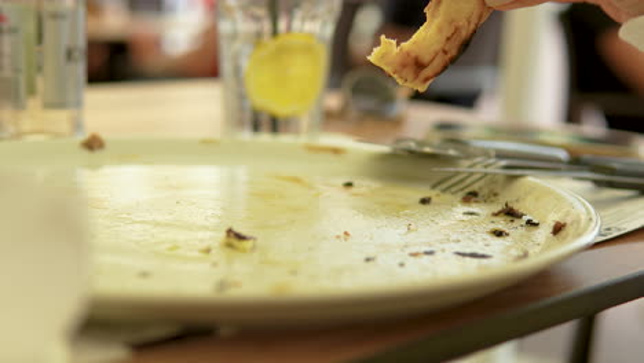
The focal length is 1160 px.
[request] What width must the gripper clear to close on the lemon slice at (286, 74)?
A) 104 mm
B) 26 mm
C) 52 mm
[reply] C
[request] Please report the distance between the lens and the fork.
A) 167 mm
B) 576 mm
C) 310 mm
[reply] B
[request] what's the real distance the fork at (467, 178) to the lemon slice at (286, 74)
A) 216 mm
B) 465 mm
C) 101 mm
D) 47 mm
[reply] A
